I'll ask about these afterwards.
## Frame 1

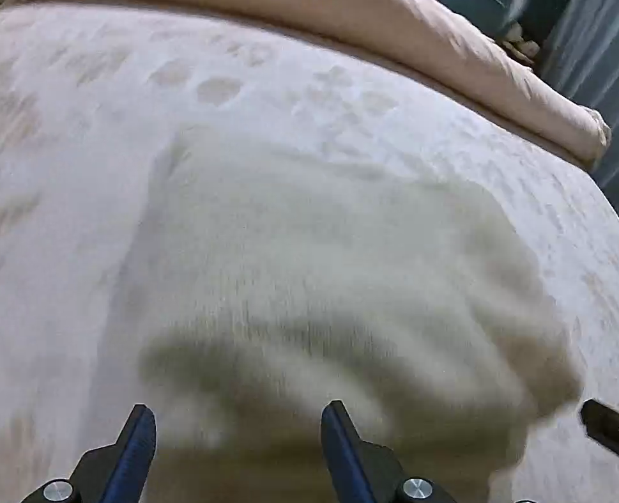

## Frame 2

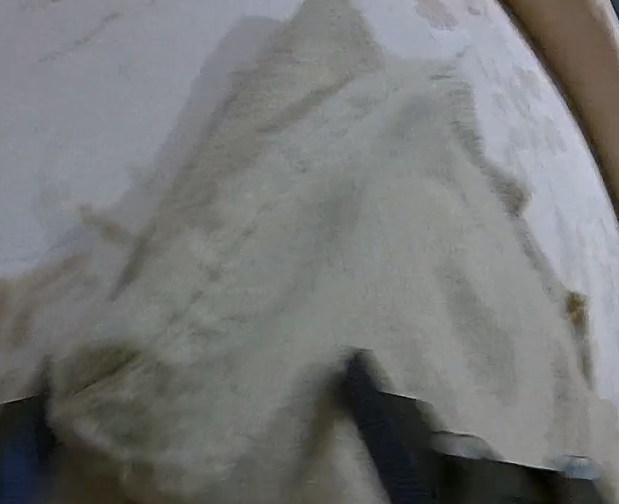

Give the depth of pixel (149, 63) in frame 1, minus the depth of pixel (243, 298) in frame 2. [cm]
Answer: 27.8 cm
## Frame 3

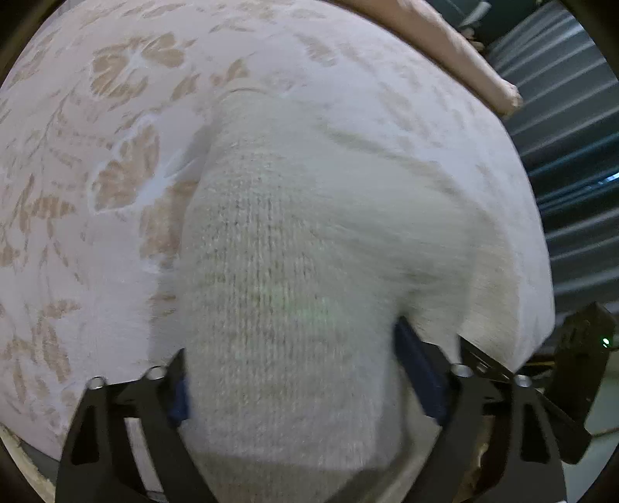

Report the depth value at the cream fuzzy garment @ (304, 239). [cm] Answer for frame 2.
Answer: 17.1 cm
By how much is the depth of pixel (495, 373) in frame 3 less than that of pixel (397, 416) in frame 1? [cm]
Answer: 5.2 cm
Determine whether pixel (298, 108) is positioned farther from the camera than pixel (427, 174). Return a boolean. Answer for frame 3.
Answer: False
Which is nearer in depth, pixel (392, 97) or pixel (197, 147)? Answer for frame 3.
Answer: Pixel (197, 147)
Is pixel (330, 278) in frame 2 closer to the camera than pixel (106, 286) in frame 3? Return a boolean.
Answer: False
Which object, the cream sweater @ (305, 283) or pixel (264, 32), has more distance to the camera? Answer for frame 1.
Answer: Pixel (264, 32)
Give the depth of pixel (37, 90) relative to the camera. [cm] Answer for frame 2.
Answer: 11.5 cm
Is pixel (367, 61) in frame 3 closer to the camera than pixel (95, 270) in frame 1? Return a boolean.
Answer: False
